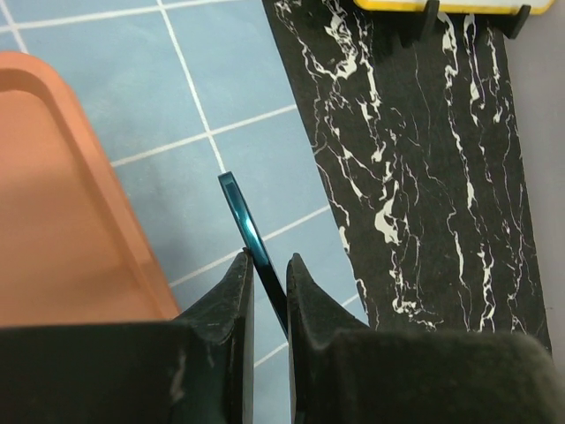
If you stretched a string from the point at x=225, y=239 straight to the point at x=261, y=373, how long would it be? 10.3 cm
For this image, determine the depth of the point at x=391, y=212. 31.2 cm
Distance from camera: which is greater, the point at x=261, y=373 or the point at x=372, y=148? The point at x=372, y=148
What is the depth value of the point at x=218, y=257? 23.5 cm
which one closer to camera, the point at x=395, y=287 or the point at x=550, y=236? The point at x=395, y=287
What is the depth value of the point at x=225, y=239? 23.7 cm
